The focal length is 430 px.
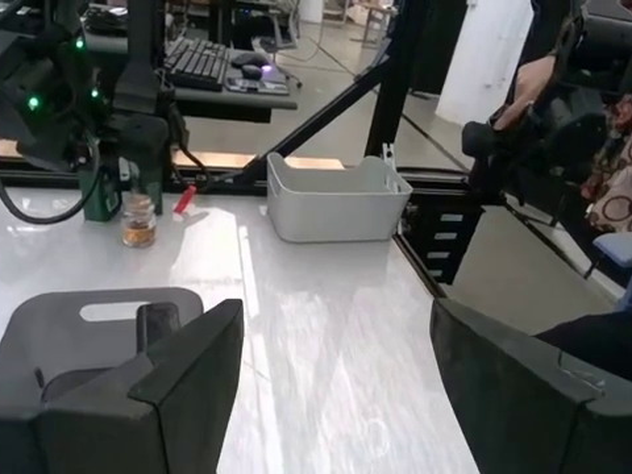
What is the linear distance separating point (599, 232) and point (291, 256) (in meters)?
2.383

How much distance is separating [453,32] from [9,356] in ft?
14.593

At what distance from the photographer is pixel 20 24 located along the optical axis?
345 mm

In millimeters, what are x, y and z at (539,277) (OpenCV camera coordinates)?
(1171, 212, 2275)

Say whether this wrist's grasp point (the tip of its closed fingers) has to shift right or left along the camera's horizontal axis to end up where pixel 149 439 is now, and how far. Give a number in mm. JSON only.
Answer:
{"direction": "left", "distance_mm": 28}

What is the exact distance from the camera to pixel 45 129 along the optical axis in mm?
383

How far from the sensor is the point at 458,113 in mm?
3925

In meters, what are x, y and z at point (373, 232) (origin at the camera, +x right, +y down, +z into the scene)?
(0.083, -0.007, 0.627)

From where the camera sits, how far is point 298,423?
36.2 cm

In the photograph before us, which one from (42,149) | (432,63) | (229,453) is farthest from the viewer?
(432,63)

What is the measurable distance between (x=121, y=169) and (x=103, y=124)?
0.075 meters

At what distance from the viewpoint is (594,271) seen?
2356 mm

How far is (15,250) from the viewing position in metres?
0.485

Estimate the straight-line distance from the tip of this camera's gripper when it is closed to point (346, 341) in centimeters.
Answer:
35.9

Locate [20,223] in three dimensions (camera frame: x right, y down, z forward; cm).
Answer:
(-38.0, -1.8, 53.0)

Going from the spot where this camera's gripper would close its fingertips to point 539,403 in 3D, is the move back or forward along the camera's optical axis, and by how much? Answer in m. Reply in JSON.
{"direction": "back", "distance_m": 0.043}

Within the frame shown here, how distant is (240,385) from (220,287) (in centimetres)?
13.9

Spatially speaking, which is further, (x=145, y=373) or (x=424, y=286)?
(x=424, y=286)

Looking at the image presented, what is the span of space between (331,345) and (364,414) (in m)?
0.083

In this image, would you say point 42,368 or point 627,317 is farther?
point 627,317

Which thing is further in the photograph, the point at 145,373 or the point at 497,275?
the point at 497,275

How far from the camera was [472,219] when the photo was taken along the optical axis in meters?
0.823

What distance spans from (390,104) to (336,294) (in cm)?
32.8

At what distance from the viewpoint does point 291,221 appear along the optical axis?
57.7 centimetres

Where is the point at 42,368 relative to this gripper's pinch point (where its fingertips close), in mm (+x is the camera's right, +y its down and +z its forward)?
(-230, 87, 227)

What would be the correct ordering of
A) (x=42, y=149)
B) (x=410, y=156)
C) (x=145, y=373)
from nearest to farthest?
(x=145, y=373)
(x=42, y=149)
(x=410, y=156)

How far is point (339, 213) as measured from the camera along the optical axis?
23.11 inches
